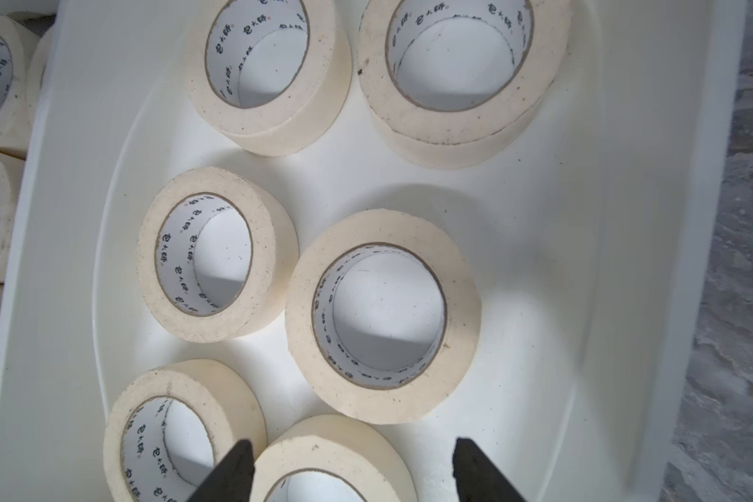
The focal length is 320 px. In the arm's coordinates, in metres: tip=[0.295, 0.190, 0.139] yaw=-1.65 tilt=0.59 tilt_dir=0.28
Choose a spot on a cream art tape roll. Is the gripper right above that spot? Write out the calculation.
Cream art tape roll: at (170, 464)
Going straight down, the gripper lands at: (395, 387)
Gap right in the picture ≈ -0.188 m
Gap up in the picture ≈ -0.078 m
Picture right, in the arm's axes = (cos(yaw), sin(yaw)) = (cos(-1.65), sin(-1.65)) = (-0.079, -0.997)
Picture up, in the arm's axes = (-sin(yaw), cos(yaw)) = (0.997, -0.079)
Move = gap right × picture right + gap up × picture up = -0.188 × (-0.079, -0.997) + (-0.078) × (0.997, -0.079) = (-0.063, 0.194) m
New position = tip + move = (0.295, 0.190) + (-0.063, 0.194) = (0.232, 0.384) m
Length of the move = √((-0.063)² + 0.194²) = 0.204 m
Lined up (within 0.02 m)? 0.204 ≥ 0.02, so no
